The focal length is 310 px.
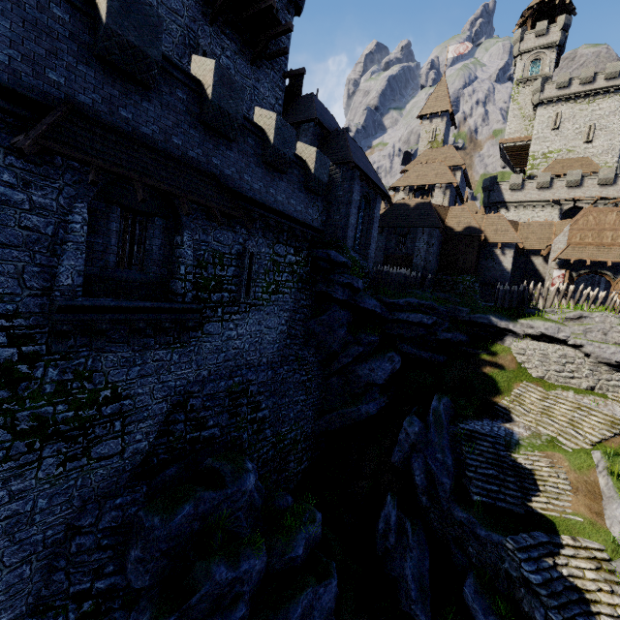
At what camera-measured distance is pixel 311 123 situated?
66.6 feet

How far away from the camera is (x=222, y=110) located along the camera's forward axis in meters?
10.1

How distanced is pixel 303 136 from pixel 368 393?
1721 centimetres

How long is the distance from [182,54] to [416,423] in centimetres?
2193

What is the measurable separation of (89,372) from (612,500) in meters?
20.4

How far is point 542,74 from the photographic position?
152ft

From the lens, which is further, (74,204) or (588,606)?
(588,606)

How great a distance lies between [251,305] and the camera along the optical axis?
542 inches

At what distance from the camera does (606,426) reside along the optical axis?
1591 cm

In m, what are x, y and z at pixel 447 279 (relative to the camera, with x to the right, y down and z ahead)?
(12.90, -2.87, 29.17)

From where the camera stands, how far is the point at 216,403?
40.4ft

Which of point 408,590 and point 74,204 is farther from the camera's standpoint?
point 408,590

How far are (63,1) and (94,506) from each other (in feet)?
42.4

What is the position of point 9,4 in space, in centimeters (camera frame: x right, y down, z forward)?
(-600, -609, 618)

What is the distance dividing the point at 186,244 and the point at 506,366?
21905mm

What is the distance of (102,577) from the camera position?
9062 millimetres

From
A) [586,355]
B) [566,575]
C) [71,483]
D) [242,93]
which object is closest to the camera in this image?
[71,483]

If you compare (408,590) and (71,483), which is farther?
(408,590)

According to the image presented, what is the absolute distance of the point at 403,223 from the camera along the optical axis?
2894 centimetres

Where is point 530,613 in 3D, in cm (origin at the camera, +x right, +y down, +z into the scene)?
(770, 1061, 1083)

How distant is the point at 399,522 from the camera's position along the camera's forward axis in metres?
15.2

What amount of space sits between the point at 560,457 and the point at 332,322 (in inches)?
516

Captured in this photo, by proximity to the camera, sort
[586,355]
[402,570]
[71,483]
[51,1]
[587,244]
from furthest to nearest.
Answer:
1. [587,244]
2. [586,355]
3. [402,570]
4. [71,483]
5. [51,1]
